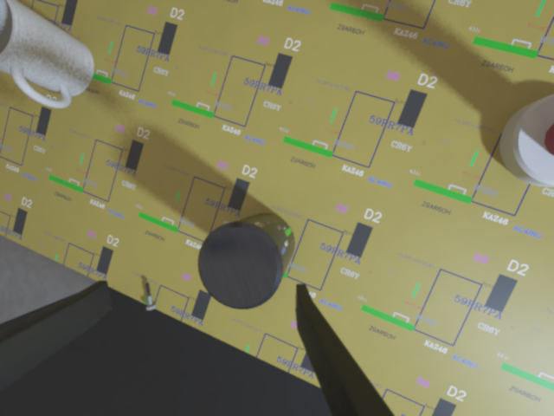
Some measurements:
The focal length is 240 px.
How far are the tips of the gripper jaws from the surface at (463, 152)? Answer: 29.7 cm
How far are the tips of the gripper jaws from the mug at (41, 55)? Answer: 34.8 cm
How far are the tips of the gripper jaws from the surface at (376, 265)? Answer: 21.6 cm
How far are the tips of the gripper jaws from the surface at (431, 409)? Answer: 32.2 cm
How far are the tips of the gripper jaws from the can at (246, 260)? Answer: 5.8 cm
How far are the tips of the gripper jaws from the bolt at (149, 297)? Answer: 24.0 cm
